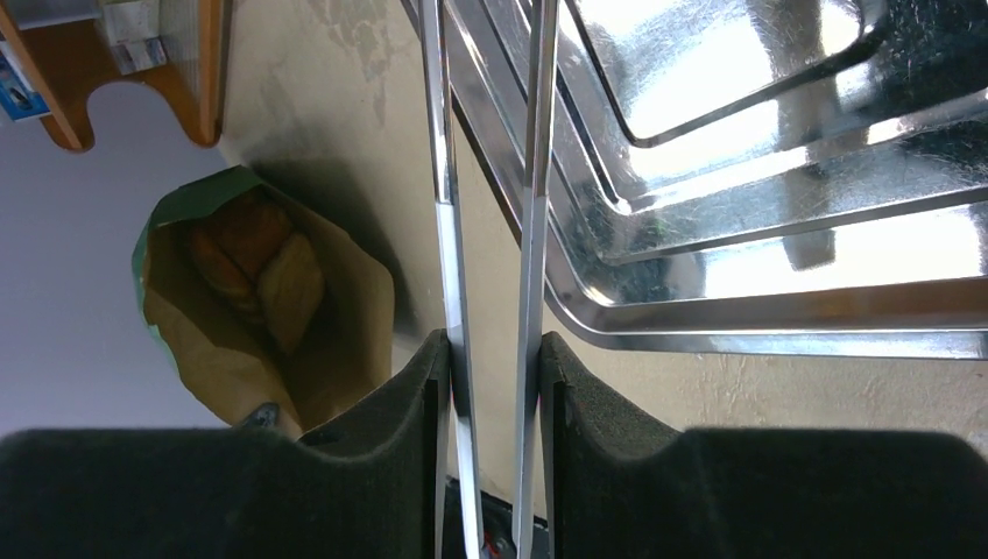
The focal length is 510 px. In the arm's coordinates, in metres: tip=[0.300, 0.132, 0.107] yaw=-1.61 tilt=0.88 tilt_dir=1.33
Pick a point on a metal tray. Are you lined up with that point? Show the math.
Metal tray: at (770, 177)
Going straight down, the gripper lands at: (683, 221)
Gap right in the image: about 0.025 m
Gap up in the image: about 0.029 m
Image right, in the arm's axes = (cos(yaw), sin(yaw)) = (cos(-1.61), sin(-1.61)) = (-0.039, -0.999)
Image up, in the arm's axes = (-sin(yaw), cos(yaw)) = (0.999, -0.039)
Move = gap right * image right + gap up * image up = 0.025 * (-0.039, -0.999) + 0.029 * (0.999, -0.039) = (0.028, -0.026) m
New position = tip + move = (0.300, 0.132) + (0.028, -0.026) = (0.328, 0.106) m
Length of the move = sqrt(0.028^2 + (-0.026)^2) = 0.038 m
Lined up (within 0.02 m)? 0.038 >= 0.02, so no
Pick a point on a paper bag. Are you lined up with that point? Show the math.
Paper bag: at (234, 369)
Going straight down, the gripper lands at: (683, 221)
Gap right in the image: about -0.263 m
Gap up in the image: about -0.214 m
Image right, in the arm's axes = (cos(yaw), sin(yaw)) = (cos(-1.61), sin(-1.61)) = (-0.039, -0.999)
Image up, in the arm's axes = (-sin(yaw), cos(yaw)) = (0.999, -0.039)
Move = gap right * image right + gap up * image up = -0.263 * (-0.039, -0.999) + (-0.214) * (0.999, -0.039) = (-0.204, 0.271) m
New position = tip + move = (0.300, 0.132) + (-0.204, 0.271) = (0.096, 0.403) m
Length of the move = sqrt((-0.204)^2 + 0.271^2) = 0.339 m
Lined up (within 0.02 m)? 0.339 >= 0.02, so no
